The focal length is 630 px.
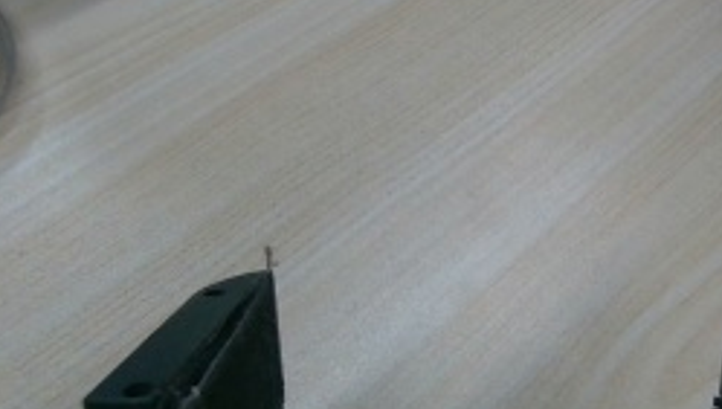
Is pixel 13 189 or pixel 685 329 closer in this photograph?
pixel 685 329

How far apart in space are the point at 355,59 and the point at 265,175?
0.04m

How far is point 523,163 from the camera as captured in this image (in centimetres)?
15.4

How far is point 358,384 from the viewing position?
0.12 metres

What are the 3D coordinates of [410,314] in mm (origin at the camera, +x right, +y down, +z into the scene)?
(11, 24, 133)

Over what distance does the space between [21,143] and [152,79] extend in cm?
3.4

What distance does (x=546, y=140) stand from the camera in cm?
15.7

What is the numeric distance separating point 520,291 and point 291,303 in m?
0.05

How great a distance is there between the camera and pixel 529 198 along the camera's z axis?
0.15 metres

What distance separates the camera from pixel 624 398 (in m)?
0.12

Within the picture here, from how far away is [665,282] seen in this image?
13.3 centimetres

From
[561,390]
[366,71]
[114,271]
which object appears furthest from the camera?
[366,71]

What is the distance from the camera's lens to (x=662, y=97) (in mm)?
164

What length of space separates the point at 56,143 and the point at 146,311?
53mm

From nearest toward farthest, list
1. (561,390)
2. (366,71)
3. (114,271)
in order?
1. (561,390)
2. (114,271)
3. (366,71)

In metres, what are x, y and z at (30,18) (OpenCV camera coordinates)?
(-0.088, -0.050, 0.189)

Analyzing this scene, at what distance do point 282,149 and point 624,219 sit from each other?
85 mm

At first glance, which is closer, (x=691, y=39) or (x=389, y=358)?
(x=389, y=358)

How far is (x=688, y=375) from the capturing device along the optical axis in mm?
121

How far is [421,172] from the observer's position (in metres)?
0.15

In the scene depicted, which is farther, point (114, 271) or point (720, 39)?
point (720, 39)

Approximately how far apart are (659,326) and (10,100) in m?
0.17

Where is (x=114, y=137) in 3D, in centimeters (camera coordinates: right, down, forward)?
(-5.9, -1.6, 16.5)
